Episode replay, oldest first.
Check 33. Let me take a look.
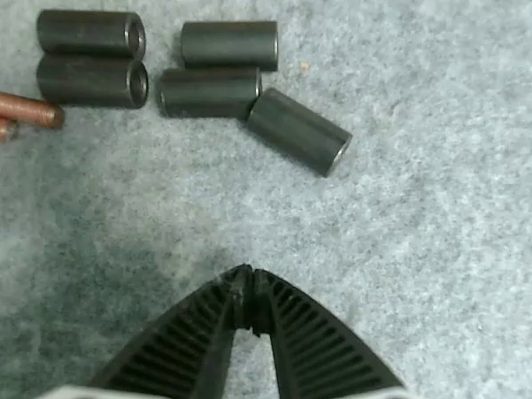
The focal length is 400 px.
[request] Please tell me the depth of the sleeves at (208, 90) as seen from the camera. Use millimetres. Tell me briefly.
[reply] 137 millimetres from the camera.
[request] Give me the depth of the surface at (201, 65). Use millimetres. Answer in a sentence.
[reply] It's about 143 millimetres away.
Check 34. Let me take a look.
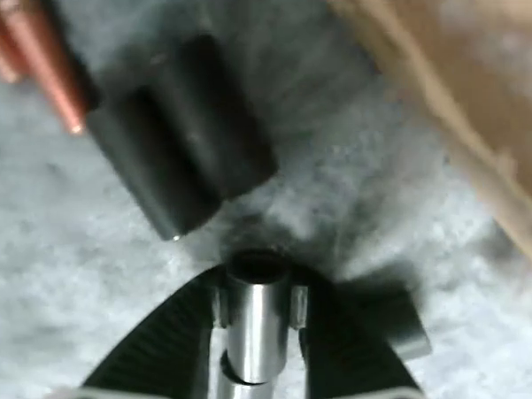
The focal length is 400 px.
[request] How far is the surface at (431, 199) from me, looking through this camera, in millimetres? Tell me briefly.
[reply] Maybe 83 millimetres.
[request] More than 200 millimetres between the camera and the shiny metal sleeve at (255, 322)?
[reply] nope
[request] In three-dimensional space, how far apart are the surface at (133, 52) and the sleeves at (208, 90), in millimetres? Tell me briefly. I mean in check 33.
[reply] approx 33 millimetres
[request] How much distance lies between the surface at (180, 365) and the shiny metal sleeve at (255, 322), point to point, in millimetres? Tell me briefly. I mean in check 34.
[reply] Roughly 19 millimetres.
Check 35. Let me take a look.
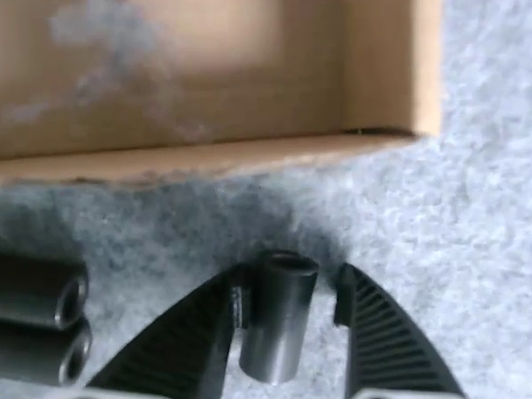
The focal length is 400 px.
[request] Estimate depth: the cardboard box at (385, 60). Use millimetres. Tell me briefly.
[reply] 74 millimetres, roughly.
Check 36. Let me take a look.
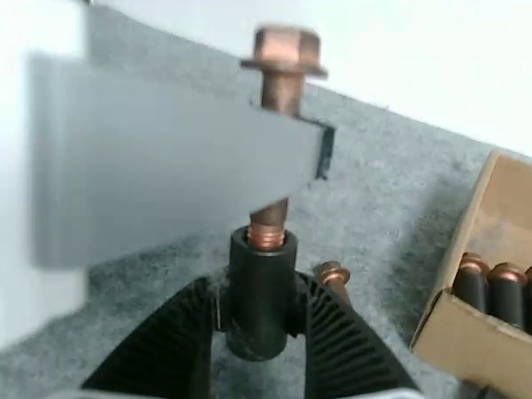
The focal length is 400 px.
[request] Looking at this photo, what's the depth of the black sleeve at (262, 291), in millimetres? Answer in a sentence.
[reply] Its depth is about 106 millimetres.
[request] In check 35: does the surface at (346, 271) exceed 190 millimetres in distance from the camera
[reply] nope
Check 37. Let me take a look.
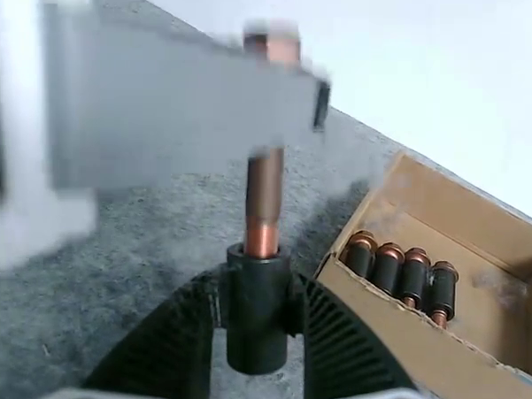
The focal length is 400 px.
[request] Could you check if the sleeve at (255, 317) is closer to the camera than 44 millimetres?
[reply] nope
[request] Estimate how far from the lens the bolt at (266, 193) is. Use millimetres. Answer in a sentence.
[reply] That's 110 millimetres.
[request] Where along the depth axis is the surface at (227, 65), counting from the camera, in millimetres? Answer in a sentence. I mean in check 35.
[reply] I'd say 109 millimetres.
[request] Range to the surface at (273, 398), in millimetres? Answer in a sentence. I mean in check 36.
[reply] I'd estimate 174 millimetres.
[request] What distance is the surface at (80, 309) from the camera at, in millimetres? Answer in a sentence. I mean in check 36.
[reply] I'd estimate 200 millimetres.
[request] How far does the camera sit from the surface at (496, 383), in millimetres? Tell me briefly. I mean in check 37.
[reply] Around 189 millimetres.
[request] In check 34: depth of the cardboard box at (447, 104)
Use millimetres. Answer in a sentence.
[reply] The camera is 76 millimetres from the cardboard box at (447, 104).
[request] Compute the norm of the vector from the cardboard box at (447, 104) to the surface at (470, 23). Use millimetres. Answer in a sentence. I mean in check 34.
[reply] My estimate is 14 millimetres.
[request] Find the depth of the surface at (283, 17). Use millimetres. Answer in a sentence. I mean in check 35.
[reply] That's 107 millimetres.
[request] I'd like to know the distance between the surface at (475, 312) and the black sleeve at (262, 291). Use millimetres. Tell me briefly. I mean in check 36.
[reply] Somewhere around 110 millimetres.
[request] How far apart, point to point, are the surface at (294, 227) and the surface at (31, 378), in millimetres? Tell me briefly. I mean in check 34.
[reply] Approximately 99 millimetres.
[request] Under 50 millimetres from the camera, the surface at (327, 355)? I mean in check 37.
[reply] nope
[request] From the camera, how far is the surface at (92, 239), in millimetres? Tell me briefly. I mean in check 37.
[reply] Around 231 millimetres.
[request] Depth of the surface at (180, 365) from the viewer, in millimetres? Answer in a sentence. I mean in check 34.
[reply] It's 83 millimetres away.
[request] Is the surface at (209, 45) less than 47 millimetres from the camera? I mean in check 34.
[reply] nope
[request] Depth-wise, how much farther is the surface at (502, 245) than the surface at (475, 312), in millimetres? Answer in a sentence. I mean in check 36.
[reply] The surface at (502, 245) is farther by 104 millimetres.
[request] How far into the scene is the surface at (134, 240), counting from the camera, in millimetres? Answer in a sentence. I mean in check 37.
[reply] That's 239 millimetres.
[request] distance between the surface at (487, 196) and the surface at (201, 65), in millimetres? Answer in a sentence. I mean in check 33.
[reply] It's about 111 millimetres.
